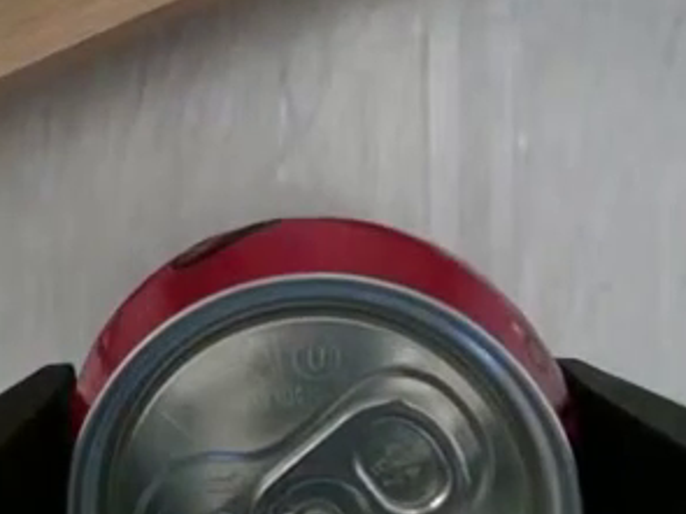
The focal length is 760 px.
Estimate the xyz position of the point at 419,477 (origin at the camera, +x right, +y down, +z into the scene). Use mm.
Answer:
(8, 24, 84)

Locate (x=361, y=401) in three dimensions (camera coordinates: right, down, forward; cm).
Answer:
(0.2, 1.6, 8.3)

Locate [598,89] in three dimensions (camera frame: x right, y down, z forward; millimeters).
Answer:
(66, -44, 209)

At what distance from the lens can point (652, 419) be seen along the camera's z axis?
0.088 m

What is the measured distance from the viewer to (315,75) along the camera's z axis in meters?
0.200

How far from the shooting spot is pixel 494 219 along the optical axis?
206mm

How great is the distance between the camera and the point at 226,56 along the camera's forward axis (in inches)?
7.74

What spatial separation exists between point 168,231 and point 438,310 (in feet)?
0.411

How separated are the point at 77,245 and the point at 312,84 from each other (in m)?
0.075

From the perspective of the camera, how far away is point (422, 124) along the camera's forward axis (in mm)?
203

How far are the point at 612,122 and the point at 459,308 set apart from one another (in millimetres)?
142

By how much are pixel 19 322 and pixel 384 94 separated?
11.4 centimetres

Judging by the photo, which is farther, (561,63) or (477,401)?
(561,63)

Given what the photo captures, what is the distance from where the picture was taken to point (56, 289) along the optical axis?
0.631 ft

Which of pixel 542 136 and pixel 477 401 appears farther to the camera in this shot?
pixel 542 136

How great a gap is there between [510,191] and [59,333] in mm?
125

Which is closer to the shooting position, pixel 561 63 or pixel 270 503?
pixel 270 503

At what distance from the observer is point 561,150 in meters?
0.208

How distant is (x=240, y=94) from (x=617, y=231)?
0.347 feet

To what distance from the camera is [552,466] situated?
0.084 meters

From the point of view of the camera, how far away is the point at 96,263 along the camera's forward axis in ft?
0.635
